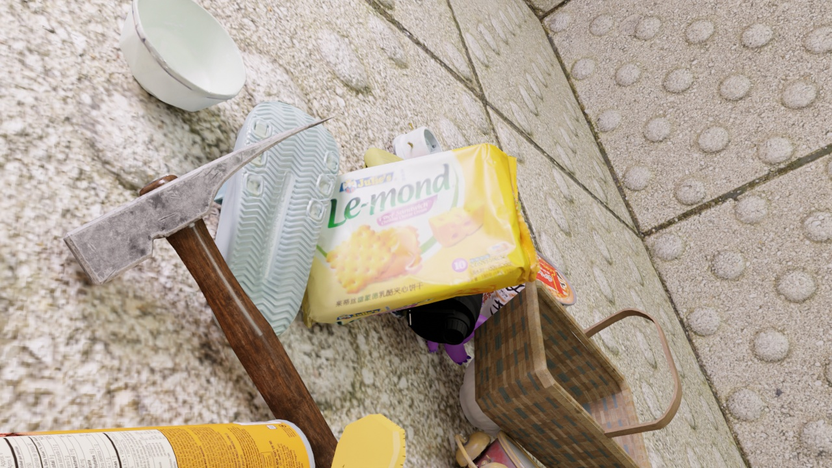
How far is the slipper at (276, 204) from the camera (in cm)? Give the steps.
Edge pixels: (299, 108), (245, 293)
Actual size parallel to the image plane ≈ 17.9 cm
Size in pixels = √((299 − 245)² + (293 − 108)²) = 193 px
Focal length ≈ 600 px
Distance from the camera = focal length × actual size / size in pixels = 600 × 17.9 / 193 = 55.6 cm
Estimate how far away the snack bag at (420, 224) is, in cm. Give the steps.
Edge pixels: (302, 302), (535, 252)
Actual size parallel to the image plane ≈ 24.3 cm
Size in pixels = √((535 − 302)² + (302 − 252)²) = 238 px
Distance from the camera = focal length × actual size / size in pixels = 600 × 24.3 / 238 = 61.3 cm
